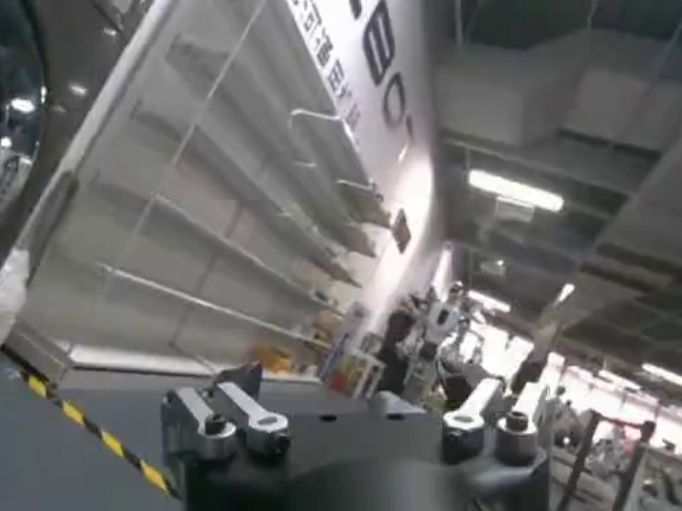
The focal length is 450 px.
what is distance between point (3,71) and point (65,107)
Give it in metres. Answer in a sentence.
=> The segment joining point (3,71) and point (65,107) has a length of 0.113 m.
If I'm looking through this camera, how far away is point (3,71) in metres? Answer in a sentence.
=> Along the camera's viewing axis, point (3,71) is 0.668 m out.
What depth does the camera see point (0,436) at in metres? Answer in a sentence.
=> The z-distance from the camera to point (0,436) is 1.143 m.
